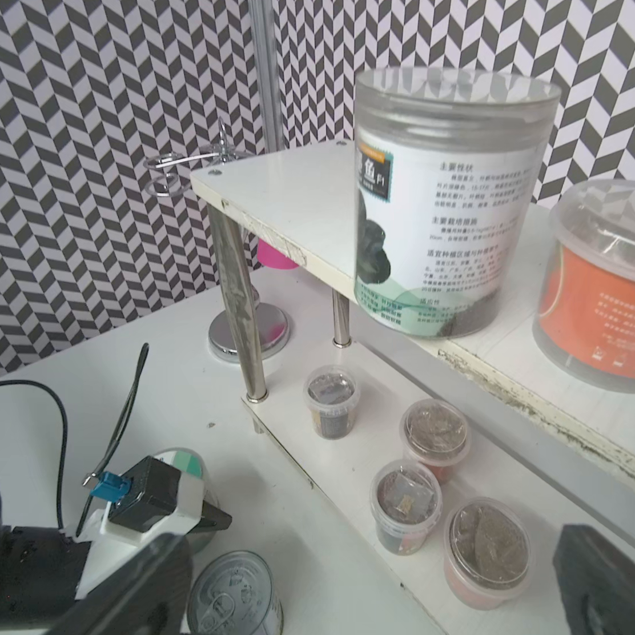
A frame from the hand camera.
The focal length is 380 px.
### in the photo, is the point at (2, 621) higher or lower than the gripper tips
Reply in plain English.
The point at (2, 621) is lower in the photo.

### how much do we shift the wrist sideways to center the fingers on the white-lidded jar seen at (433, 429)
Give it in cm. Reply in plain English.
The arm's lateral step to align the jaws with the white-lidded jar seen at (433, 429) is 8.9 cm to the right.

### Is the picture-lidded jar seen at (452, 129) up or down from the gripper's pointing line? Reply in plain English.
In gripper coordinates, the vertical direction toward the picture-lidded jar seen at (452, 129) is up.

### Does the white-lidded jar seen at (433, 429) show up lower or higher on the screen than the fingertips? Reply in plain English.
The white-lidded jar seen at (433, 429) is higher in the camera image.

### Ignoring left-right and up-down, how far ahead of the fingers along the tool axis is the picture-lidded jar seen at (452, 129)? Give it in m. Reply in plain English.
The forward offset of the picture-lidded jar seen at (452, 129) from the gripper's fingertips along the gripper's pointing direction is 0.089 m.

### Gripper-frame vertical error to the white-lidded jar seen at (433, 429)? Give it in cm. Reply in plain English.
In the gripper frame, the vertical correction needed to align with the white-lidded jar seen at (433, 429) is 20.6 cm down.

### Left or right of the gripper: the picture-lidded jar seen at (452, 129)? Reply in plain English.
The picture-lidded jar seen at (452, 129) lies to the gripper's right.

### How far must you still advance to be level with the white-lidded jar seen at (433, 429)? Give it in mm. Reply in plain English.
The axial distance from the jaws to the white-lidded jar seen at (433, 429) is 276 mm.

